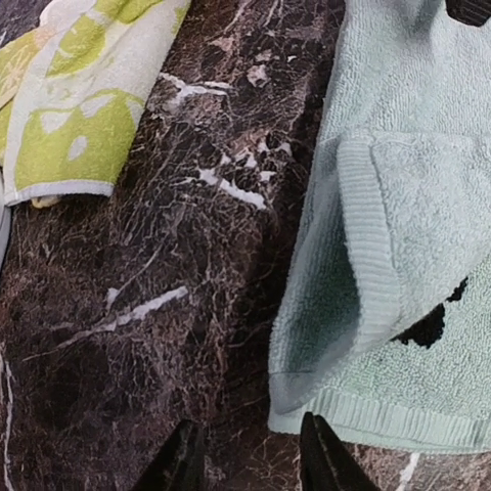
To have my jaws aim straight at the towel seen at (53,104), which way in my camera view: up or down? Answer: up
left/right distance from the fingertips to the towel seen at (53,104)
A rough figure will do. Answer: 12 cm to the left
How much approach distance remains between the fingertips and the towel seen at (53,104)? A rough figure will do. Answer: around 13 cm
